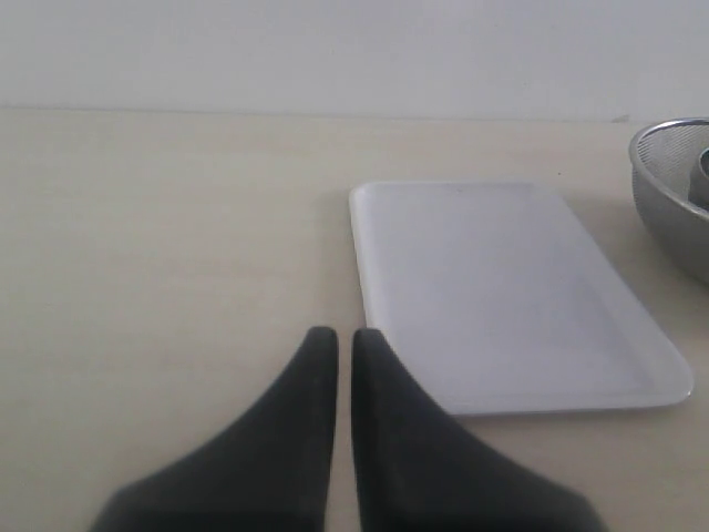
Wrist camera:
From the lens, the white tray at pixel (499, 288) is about 405 millimeters away.
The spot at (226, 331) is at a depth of 358 millimeters.
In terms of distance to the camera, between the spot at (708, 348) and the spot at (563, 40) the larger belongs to the spot at (563, 40).
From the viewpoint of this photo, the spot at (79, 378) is 323 millimeters away.
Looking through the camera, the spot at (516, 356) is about 350 millimeters away.
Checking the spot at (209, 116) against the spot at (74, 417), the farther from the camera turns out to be the spot at (209, 116).
